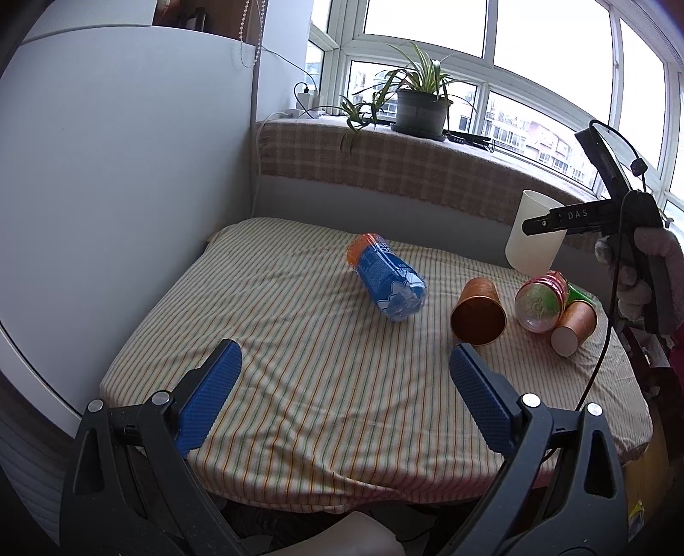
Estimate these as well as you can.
Depth to the point at (534, 116), please. Measure in centimeters. Leave out the unit. 90.0
distance camera the point at (202, 75)
Measure in centimeters. Leave out the unit. 31.2
What's the length of the vector from the point at (202, 75) to the point at (351, 375), in centimeters? Leave out the unit. 51.1
Which is further into the scene, the point at (374, 293) or the point at (312, 245)? point at (312, 245)
Guess how far the point at (555, 382) is from the lens. Measure in centimeters. Leave out the unit. 24.4
quick q: the point at (319, 329) under 10 centimeters from the cam? Write 1 for yes and 0 for no. 0
Camera-to-point at (351, 375) range, in centimeters? Leave out the unit. 25.5
